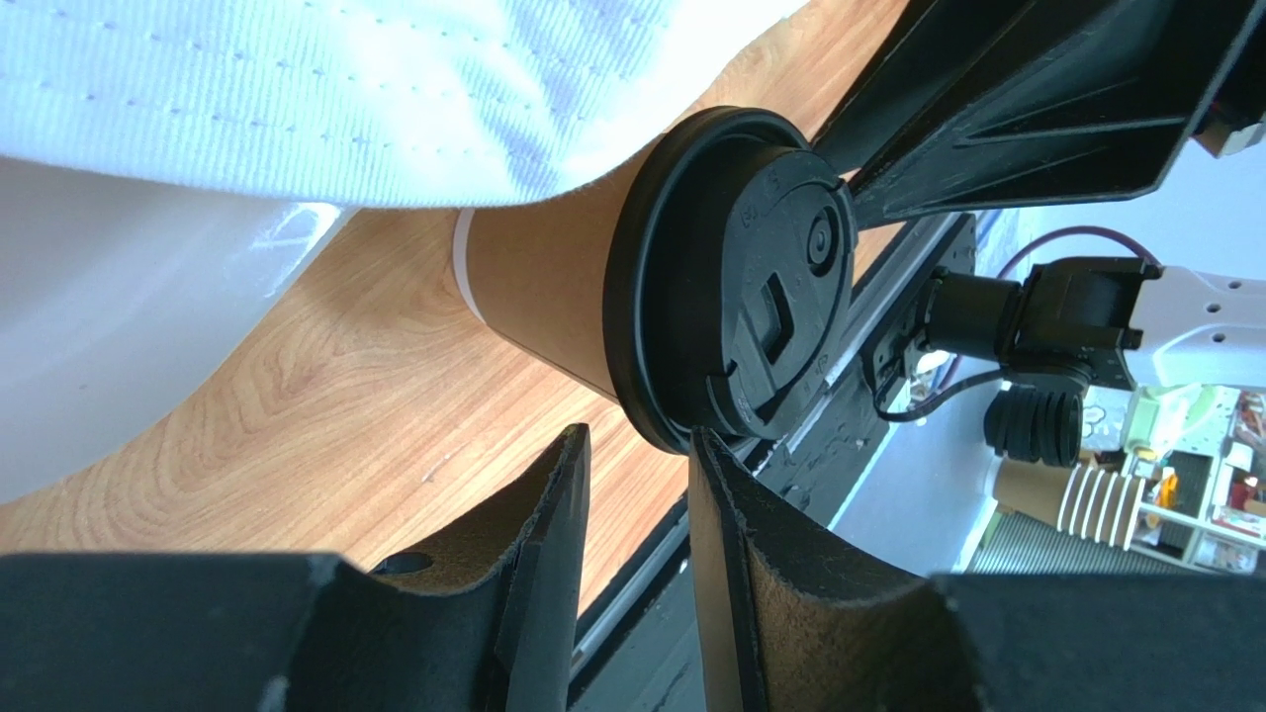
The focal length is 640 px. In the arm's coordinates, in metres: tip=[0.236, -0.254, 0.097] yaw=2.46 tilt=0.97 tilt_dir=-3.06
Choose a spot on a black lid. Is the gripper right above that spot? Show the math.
Black lid: at (736, 233)
Spot straight below the gripper: (438, 367)
Offset right in the picture: about 0.016 m
Offset up in the picture: about 0.047 m
Picture right, in the arm's axes = (cos(yaw), sin(yaw)) = (cos(2.46), sin(2.46)) = (-0.777, 0.630)
Picture up, in the arm's axes = (-sin(yaw), cos(yaw)) = (-0.630, -0.777)
Move = offset right * picture right + offset up * picture up = 0.016 * (-0.777, 0.630) + 0.047 * (-0.630, -0.777) = (-0.042, -0.026) m
Goal = tip + move = (0.236, -0.254) + (-0.042, -0.026) = (0.194, -0.280) m
Length of the move = sqrt((-0.042)^2 + (-0.026)^2) = 0.049 m
Lined up (within 0.02 m)? 0.049 >= 0.02, so no
